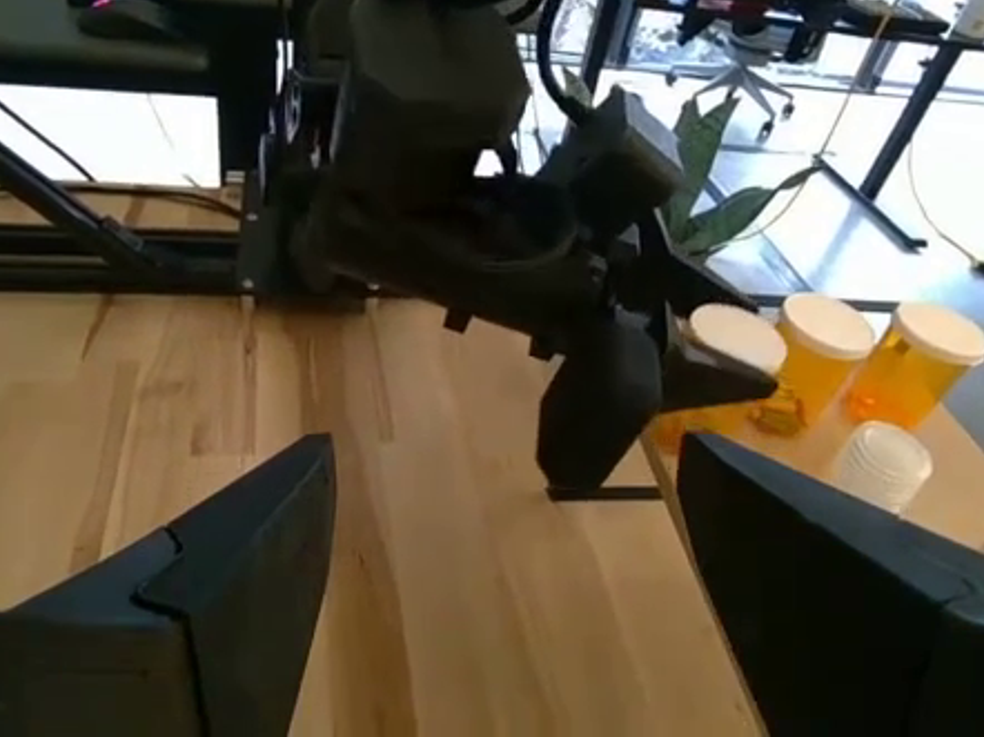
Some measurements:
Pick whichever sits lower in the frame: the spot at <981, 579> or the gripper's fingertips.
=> The spot at <981, 579>
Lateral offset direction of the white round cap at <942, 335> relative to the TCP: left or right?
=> Right
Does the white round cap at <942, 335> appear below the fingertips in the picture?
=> No
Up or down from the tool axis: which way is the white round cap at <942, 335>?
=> Down
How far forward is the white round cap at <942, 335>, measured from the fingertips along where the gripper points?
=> Roughly 0.241 m
